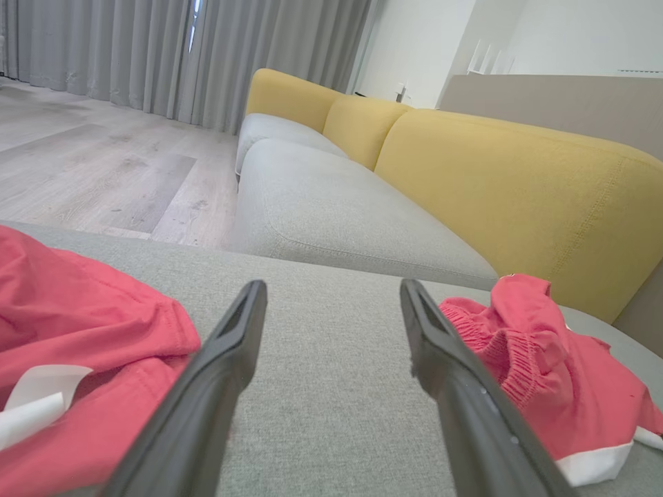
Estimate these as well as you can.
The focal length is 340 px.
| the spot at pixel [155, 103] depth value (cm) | 312.0 |
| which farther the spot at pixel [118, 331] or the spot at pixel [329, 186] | spot at pixel [329, 186] |
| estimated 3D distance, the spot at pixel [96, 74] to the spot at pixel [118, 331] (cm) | 370.0 |
